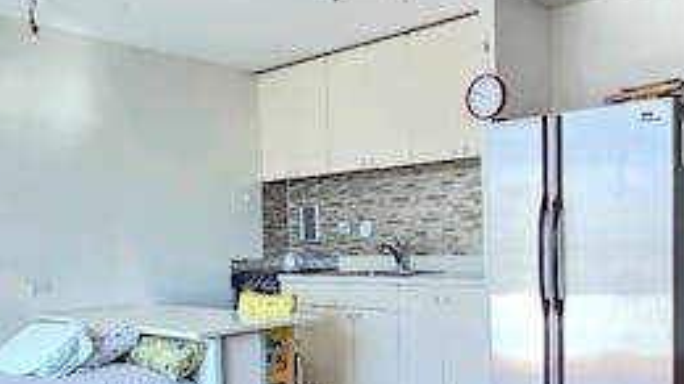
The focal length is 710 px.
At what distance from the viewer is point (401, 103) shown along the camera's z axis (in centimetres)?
437

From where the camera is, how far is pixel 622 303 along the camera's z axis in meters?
2.98

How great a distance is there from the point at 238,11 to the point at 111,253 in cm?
159

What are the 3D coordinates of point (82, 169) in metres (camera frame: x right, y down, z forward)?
(-1.51, -0.11, 4.17)

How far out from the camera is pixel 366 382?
4112 mm

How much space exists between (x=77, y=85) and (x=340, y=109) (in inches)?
62.9

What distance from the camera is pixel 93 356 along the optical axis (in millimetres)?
3061

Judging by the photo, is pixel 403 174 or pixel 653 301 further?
pixel 403 174

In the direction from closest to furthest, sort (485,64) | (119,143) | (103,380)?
(103,380) < (485,64) < (119,143)

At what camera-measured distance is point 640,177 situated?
297 cm

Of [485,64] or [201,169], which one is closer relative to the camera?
[485,64]

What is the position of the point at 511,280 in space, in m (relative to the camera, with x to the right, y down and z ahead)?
(0.80, 0.42, 3.33)

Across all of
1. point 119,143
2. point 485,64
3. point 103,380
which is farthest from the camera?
point 119,143

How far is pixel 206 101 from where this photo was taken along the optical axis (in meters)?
4.91

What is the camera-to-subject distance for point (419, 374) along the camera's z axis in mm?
3865

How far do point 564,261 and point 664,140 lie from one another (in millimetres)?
638

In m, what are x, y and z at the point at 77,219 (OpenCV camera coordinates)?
(-1.53, 0.17, 4.10)

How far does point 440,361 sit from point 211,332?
137 cm

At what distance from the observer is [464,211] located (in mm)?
4453

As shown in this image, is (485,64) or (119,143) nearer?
(485,64)

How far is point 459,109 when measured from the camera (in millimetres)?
4078

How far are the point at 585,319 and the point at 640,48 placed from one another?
1.49 m

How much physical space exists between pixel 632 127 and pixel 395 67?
5.65ft
